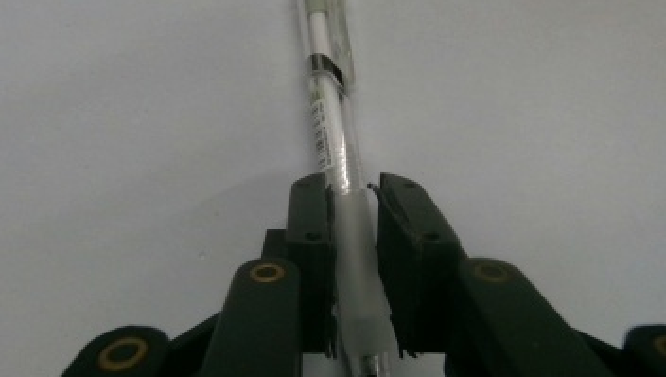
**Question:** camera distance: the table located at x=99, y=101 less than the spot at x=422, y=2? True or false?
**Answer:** True

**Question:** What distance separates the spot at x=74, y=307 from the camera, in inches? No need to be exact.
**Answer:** 4 in

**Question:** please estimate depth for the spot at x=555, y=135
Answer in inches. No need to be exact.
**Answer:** 5 in

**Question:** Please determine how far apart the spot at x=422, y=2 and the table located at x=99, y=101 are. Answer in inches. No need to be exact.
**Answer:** 4 in

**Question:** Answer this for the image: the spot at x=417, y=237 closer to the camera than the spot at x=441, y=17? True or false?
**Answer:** True

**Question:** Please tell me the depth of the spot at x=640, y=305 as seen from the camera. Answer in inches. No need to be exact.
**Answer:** 4 in

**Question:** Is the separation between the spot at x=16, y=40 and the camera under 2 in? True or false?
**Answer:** False

